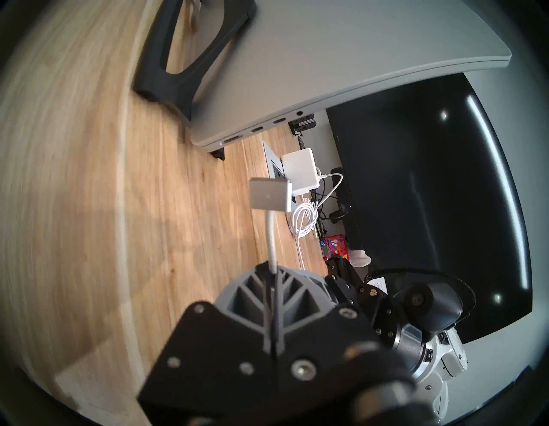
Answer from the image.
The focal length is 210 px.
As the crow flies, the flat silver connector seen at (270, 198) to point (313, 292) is 4.7cm.
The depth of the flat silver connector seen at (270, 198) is 10.1cm.
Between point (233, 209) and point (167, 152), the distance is 8.6cm.
